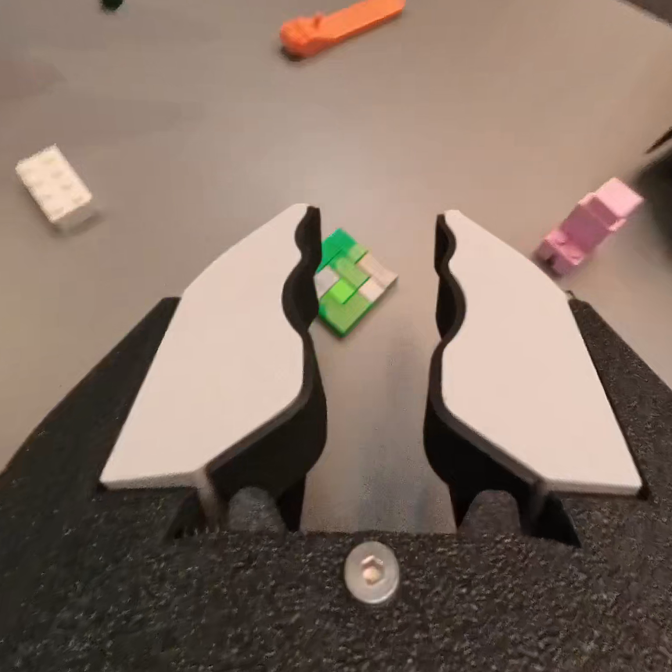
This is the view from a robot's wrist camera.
100 millimetres: is the spot at pixel (317,147) farther than that from the camera? -> Yes
Using depth, how far is the spot at pixel (518,344) from the spot at pixel (167,245) (millimetres)? Just the number. -> 153
Report the depth value at the spot at pixel (322,636). Give it in millimetres. Just the number. -> 52
Identify whichever of the spot at pixel (258,424) and the spot at pixel (511,269) lies farther from the camera. -> spot at pixel (511,269)
distance camera the spot at pixel (167,245)
Give it in millimetres. Just the number. -> 191
